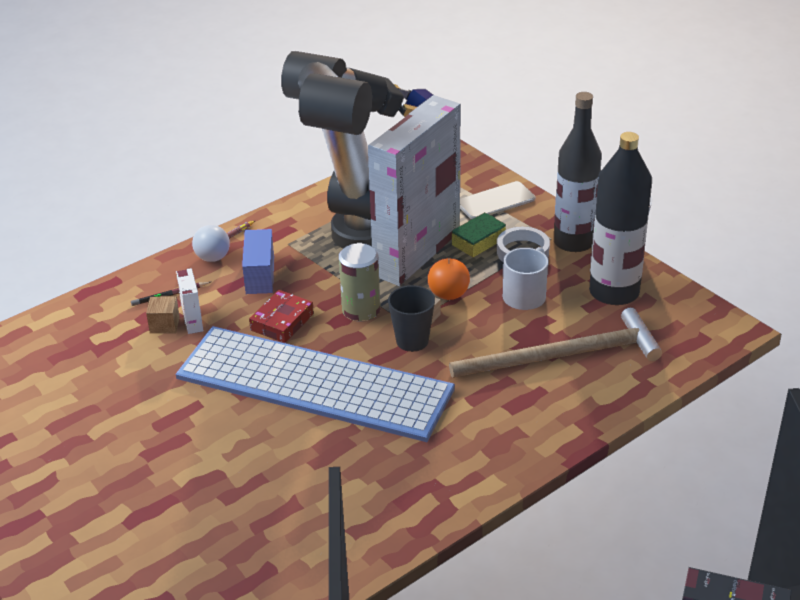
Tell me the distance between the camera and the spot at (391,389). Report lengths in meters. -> 2.11 metres
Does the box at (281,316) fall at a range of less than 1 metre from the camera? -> nope
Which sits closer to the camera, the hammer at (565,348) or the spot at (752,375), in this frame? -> the hammer at (565,348)
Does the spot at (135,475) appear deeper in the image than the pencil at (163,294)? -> nope
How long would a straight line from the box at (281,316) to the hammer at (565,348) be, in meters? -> 0.48 metres
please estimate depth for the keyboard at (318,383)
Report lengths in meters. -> 2.12 metres
